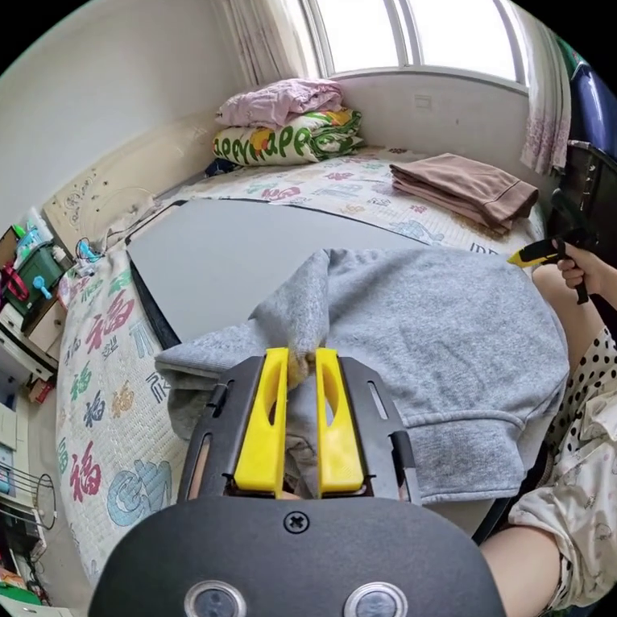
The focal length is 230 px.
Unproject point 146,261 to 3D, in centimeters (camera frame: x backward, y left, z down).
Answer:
(-63.6, 53.6, -17.7)

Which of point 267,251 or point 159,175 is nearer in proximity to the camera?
point 267,251

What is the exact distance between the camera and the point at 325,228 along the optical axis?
1.569 ft

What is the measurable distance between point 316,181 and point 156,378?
2.772ft

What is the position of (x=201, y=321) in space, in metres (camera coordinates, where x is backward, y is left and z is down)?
(-0.354, 0.179, 0.018)

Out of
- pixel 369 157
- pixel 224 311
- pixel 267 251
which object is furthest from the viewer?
pixel 369 157

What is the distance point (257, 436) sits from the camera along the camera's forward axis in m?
0.067

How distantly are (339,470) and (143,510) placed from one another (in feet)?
1.098

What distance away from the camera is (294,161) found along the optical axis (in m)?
1.125

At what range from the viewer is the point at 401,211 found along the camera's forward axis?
533mm

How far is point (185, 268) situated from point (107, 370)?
0.299 m

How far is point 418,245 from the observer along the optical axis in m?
0.389

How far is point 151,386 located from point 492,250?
711 mm

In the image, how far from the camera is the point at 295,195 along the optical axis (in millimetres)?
728

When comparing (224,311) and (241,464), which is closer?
(241,464)

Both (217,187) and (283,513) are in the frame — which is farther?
(217,187)

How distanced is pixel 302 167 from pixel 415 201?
74.1cm

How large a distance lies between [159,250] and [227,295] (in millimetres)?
490

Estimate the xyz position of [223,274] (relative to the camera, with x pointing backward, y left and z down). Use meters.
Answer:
(-0.436, 0.170, -0.072)

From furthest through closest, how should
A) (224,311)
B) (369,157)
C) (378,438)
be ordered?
(369,157)
(224,311)
(378,438)

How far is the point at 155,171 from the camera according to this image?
137.7 centimetres

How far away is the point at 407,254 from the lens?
34.2 centimetres

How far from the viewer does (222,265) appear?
460 millimetres
